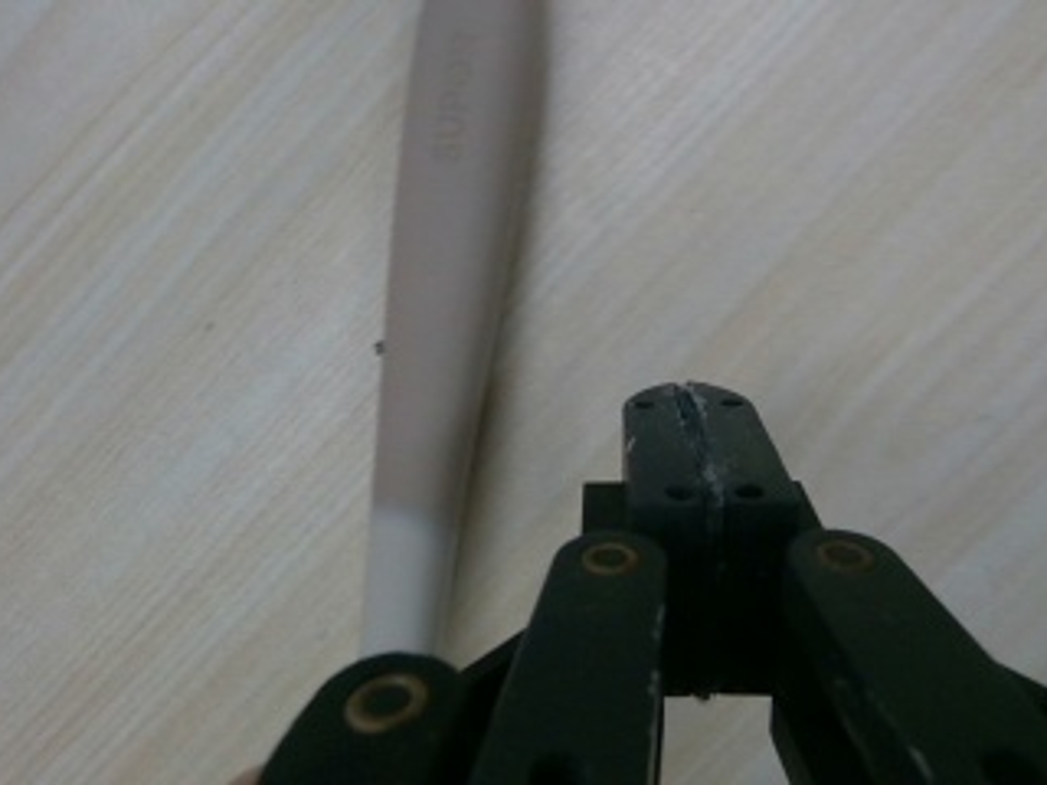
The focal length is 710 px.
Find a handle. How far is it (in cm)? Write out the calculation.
Pixel: (443, 246)
Opposite edges: (387, 319), (498, 332)
Size in the image = sqrt((498 - 387)^2 + (332 - 319)^2) = 112 px
True size: about 2.1 cm
Depth = focal length * true size / size in the image = 710 * 2.1 / 112 = 13.3 cm
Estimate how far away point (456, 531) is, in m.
0.14
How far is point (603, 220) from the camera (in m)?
0.14
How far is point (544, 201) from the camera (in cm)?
14.5
